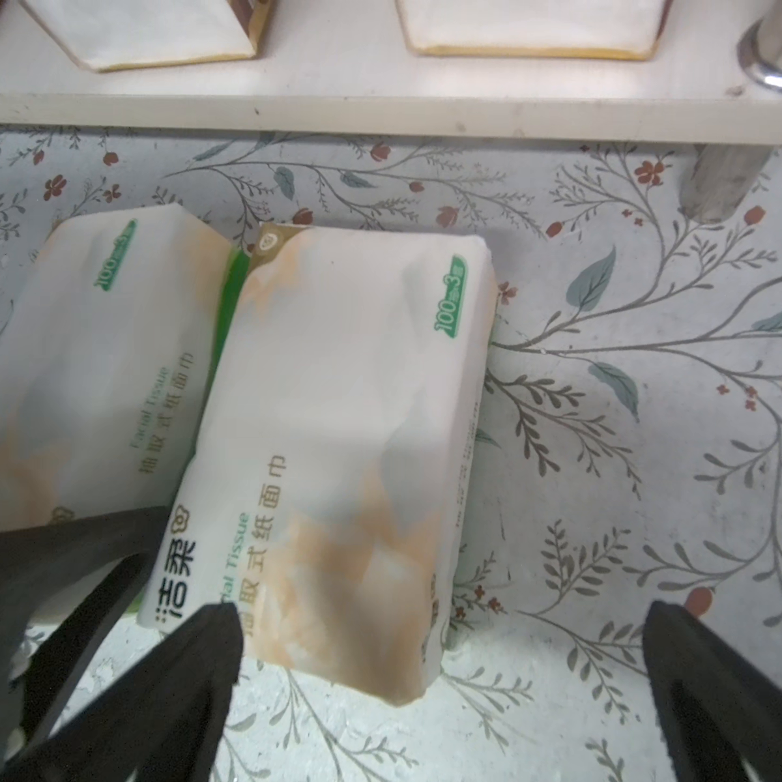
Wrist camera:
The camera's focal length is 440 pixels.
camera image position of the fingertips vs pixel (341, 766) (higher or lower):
higher
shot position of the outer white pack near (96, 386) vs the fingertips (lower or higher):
higher
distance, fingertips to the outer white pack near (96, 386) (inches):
5.3
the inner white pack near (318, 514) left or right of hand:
left
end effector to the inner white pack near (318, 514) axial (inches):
1.4
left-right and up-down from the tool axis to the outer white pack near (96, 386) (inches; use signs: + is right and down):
[-4.5, -0.9]
